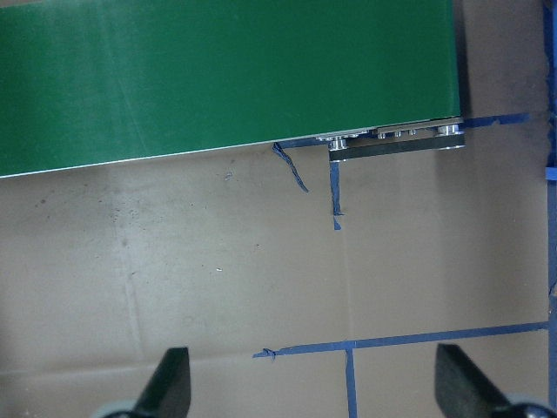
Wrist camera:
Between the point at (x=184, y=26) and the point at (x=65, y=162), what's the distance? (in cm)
16.5 cm
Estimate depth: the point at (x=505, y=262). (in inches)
17.9 in
